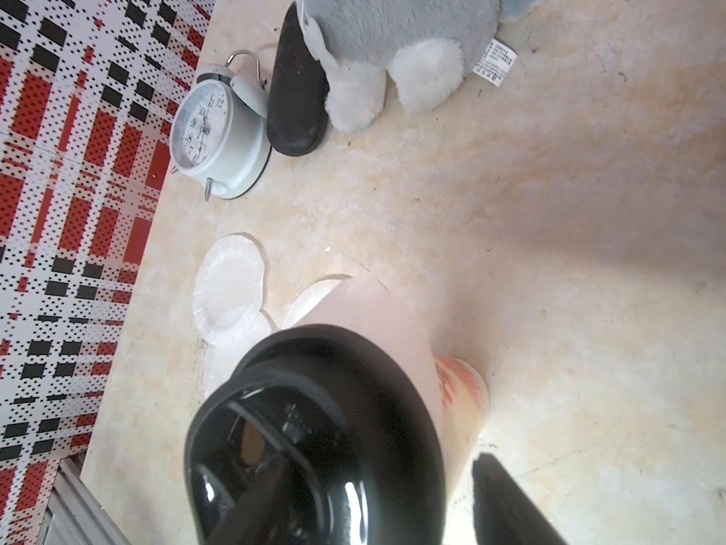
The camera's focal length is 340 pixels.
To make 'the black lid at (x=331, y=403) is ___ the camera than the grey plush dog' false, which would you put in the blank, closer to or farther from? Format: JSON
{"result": "farther from"}

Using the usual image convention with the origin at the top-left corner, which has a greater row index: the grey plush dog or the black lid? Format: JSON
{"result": "the black lid"}

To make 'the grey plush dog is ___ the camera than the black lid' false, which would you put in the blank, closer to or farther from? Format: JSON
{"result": "closer to"}

